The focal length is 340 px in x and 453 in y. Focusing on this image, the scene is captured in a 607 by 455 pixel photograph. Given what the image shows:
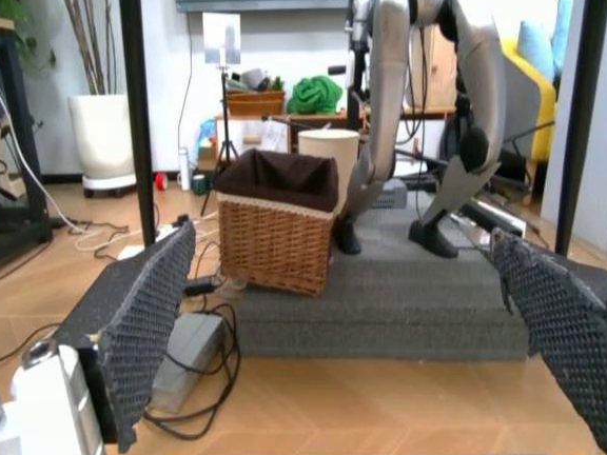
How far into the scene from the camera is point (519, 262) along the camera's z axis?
3.88 inches

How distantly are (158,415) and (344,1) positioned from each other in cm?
211.8

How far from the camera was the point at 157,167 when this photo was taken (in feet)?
8.472

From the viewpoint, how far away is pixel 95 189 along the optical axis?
2165 mm

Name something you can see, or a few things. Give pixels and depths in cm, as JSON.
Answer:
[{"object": "wicker basket", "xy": [277, 233], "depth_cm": 89.5}]

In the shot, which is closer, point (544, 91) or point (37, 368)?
point (37, 368)

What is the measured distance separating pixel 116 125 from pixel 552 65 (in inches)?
107.46

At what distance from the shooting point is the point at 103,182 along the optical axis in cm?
216.0

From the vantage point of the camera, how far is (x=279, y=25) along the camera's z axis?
2365 mm

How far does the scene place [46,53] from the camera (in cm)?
241.8

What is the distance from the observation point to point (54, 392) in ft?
0.198

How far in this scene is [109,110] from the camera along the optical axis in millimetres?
2107

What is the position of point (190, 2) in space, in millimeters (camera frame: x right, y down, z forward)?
(-743, -1112, 2227)

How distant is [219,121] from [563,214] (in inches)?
73.63

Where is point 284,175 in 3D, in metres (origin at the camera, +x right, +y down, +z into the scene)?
(-0.069, -0.145, 1.245)

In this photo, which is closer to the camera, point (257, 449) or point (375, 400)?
point (257, 449)

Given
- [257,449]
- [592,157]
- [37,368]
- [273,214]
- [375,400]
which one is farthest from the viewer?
[592,157]

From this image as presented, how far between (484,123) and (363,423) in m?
0.682
